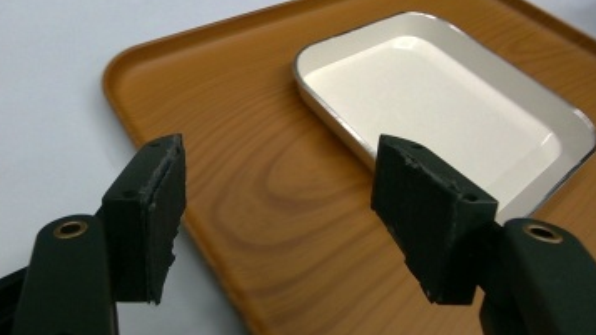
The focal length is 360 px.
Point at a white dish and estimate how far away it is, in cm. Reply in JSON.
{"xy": [403, 79], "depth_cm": 25.8}
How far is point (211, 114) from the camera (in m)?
0.215
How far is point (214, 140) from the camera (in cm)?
20.3
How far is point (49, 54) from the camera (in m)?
0.235
